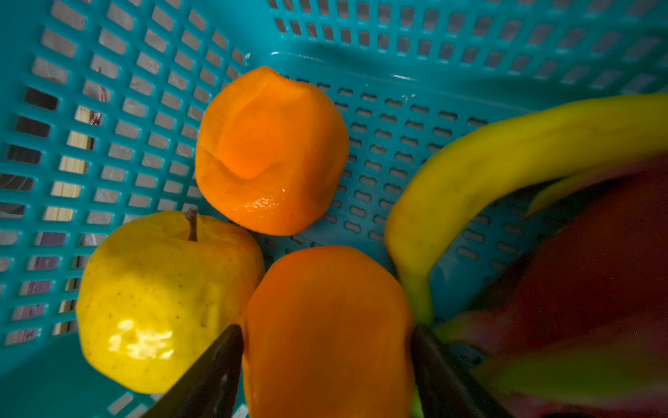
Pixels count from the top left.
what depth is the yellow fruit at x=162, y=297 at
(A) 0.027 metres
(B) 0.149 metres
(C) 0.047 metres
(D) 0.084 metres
D
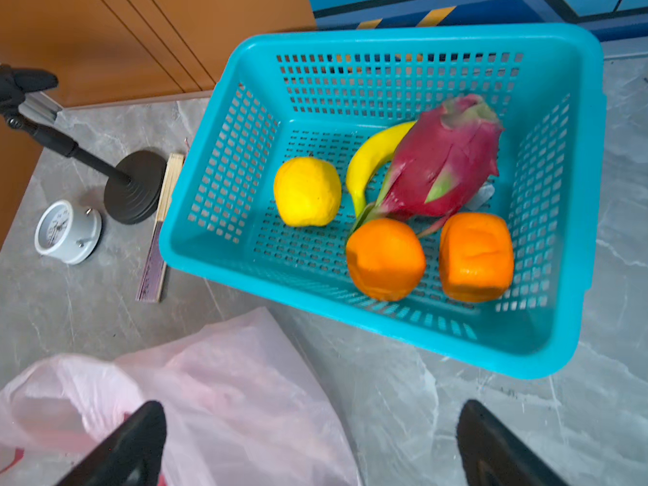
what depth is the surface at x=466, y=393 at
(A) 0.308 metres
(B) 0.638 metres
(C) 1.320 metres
A
